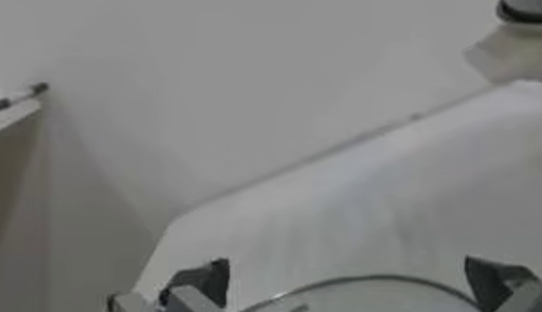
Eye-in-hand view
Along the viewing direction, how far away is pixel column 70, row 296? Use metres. 0.865 m.
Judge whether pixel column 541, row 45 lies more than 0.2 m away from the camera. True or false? True.
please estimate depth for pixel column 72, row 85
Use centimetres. 75.1 cm.
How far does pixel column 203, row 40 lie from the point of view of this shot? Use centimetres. 71.2 cm.
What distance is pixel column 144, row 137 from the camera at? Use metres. 0.766 m.
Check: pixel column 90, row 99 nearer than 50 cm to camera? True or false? False.
